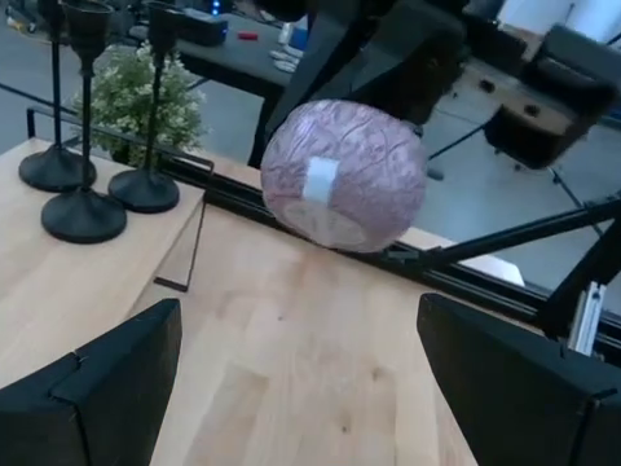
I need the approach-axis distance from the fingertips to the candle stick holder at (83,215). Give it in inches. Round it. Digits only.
9

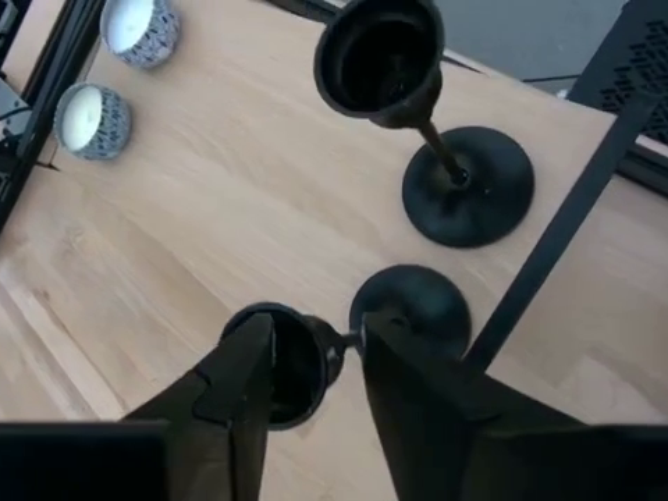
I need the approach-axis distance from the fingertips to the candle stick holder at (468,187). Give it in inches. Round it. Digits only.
5

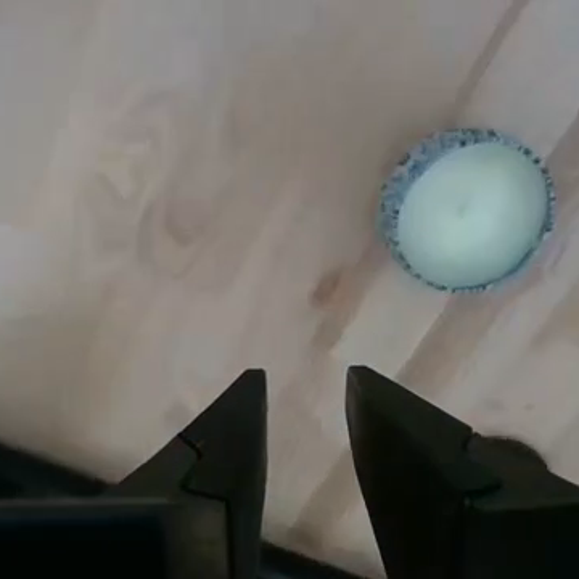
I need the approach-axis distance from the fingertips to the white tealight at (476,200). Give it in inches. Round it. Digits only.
3

